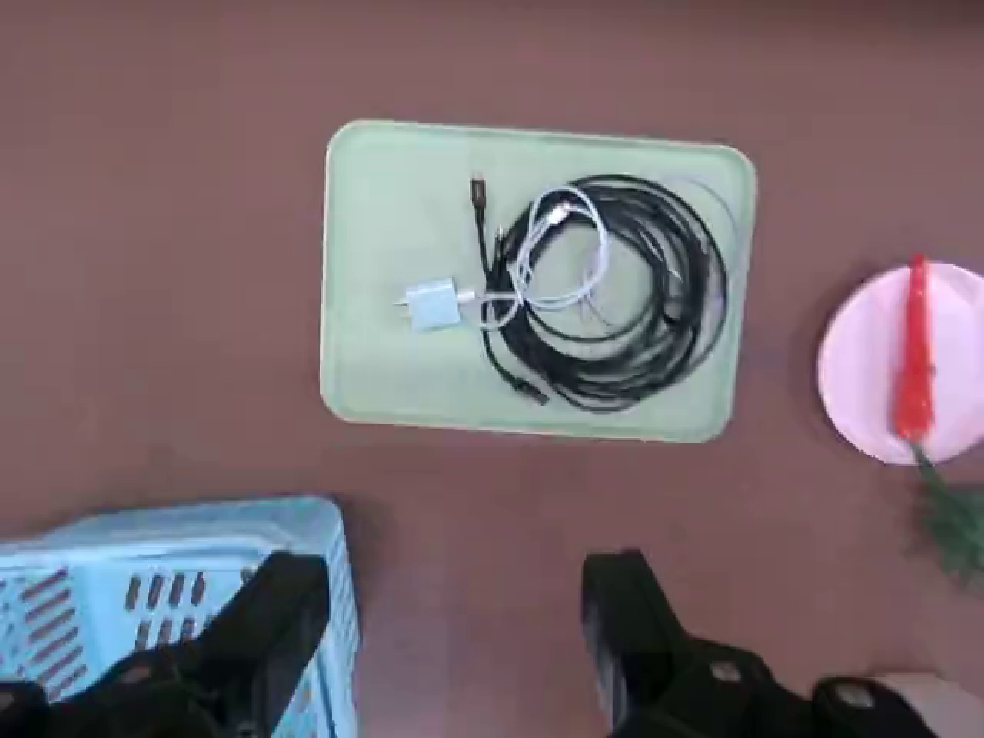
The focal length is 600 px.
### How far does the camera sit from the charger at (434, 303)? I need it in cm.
Somewhere near 54.0 centimetres.

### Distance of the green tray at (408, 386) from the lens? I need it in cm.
The camera is 55.2 centimetres from the green tray at (408, 386).

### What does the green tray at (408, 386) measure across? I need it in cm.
The green tray at (408, 386): about 27.0 centimetres.

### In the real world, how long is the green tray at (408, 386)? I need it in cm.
38.3 centimetres end to end.

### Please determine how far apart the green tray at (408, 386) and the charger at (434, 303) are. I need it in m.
It's about 0.081 metres.

